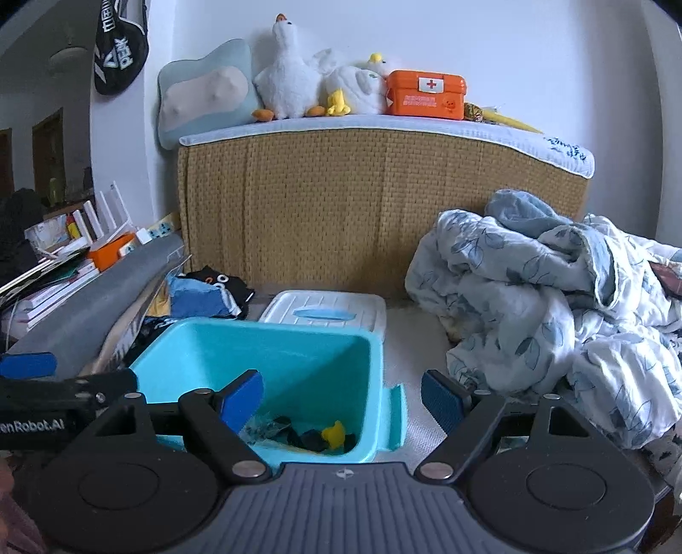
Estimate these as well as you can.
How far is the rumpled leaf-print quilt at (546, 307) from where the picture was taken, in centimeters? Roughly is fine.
39 centimeters.
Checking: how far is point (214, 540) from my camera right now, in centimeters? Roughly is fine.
4 centimeters.
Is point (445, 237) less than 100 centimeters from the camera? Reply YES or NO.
YES.
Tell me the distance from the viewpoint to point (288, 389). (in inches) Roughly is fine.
15 inches.
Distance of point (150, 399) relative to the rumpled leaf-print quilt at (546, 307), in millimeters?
526 millimeters.
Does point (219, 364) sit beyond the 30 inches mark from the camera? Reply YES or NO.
NO.
